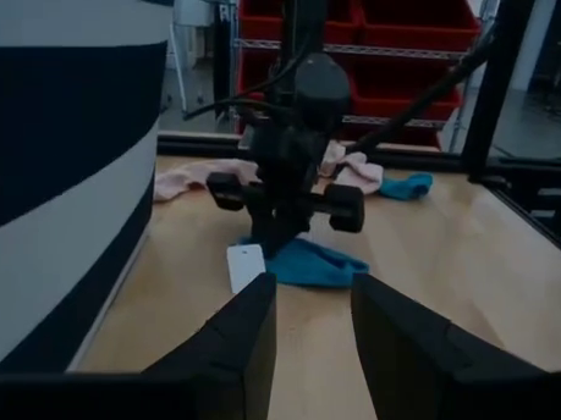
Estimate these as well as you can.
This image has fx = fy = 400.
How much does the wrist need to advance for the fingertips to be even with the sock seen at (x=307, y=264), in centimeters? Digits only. 27.9
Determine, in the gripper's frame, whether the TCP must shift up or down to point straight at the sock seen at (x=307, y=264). down
